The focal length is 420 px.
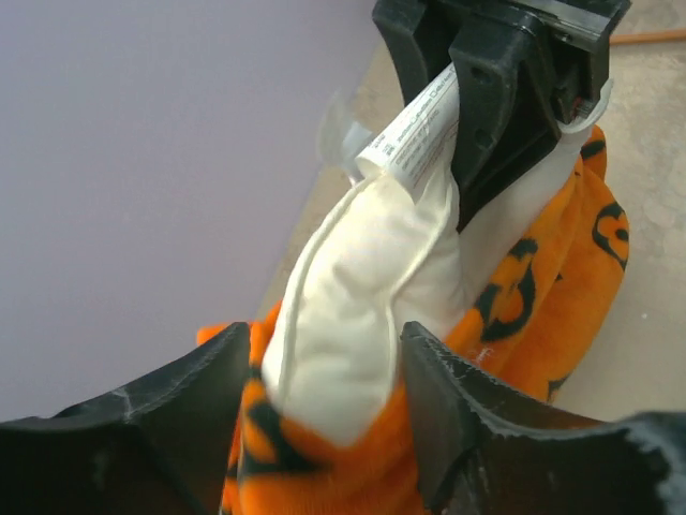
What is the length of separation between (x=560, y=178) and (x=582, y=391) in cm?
37.1

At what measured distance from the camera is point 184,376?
0.093 m

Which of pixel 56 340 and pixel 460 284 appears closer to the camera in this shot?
pixel 460 284

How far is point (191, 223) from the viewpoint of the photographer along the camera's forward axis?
695 millimetres

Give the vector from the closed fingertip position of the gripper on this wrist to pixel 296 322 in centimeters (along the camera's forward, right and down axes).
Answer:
(1.2, -1.2, -0.1)

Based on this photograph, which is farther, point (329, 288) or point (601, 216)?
point (601, 216)

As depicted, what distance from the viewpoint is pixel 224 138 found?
705mm

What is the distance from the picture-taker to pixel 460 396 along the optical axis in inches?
3.18

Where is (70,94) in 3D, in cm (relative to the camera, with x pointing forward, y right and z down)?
(53.7, -36.3, -21.7)

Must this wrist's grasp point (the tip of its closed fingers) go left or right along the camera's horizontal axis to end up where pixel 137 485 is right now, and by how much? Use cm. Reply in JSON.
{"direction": "left", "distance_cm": 2.5}

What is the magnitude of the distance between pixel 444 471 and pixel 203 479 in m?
0.055

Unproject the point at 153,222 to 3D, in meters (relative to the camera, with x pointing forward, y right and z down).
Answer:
(0.649, -0.305, -0.060)

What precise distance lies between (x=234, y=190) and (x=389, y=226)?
0.618 meters

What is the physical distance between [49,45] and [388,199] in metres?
0.566

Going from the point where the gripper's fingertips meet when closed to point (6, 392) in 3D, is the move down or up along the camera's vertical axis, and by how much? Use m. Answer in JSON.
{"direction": "down", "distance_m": 0.151}

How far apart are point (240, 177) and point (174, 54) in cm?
21.5

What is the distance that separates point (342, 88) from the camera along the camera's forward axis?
872 mm

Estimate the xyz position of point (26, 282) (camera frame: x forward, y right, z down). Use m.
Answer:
(0.544, -0.426, 0.028)

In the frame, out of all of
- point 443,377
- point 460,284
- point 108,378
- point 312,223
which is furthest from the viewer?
point 312,223

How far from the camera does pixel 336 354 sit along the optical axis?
0.155 metres

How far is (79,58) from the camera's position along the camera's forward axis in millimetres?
536

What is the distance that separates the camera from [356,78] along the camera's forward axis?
89.4 cm

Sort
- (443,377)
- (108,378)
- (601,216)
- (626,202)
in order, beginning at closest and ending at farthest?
1. (443,377)
2. (601,216)
3. (626,202)
4. (108,378)

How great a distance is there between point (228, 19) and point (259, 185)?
272 mm

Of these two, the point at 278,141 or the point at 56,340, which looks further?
the point at 278,141

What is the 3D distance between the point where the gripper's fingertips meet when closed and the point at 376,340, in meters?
0.024

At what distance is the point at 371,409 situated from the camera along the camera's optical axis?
0.151 meters
